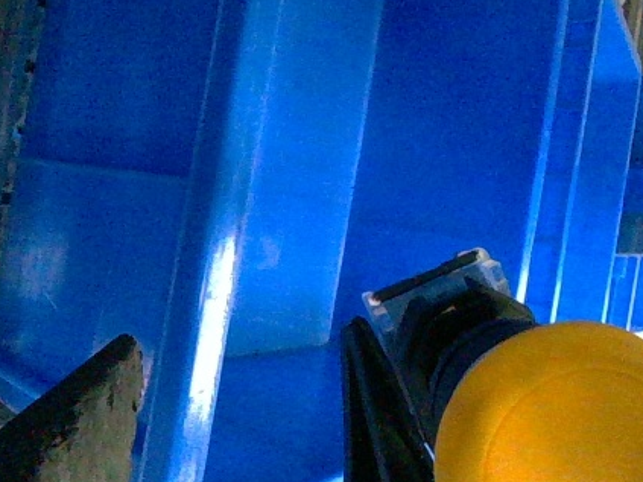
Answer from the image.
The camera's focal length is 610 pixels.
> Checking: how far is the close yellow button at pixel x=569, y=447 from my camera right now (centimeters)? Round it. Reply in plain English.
From the look of it, the close yellow button at pixel x=569, y=447 is 8 centimeters from the camera.
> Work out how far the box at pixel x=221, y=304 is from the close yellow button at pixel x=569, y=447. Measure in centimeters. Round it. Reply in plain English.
The box at pixel x=221, y=304 and the close yellow button at pixel x=569, y=447 sit about 13 centimeters from each other.
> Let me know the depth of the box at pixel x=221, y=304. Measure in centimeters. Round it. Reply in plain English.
Measured from the camera, the box at pixel x=221, y=304 is 19 centimeters away.
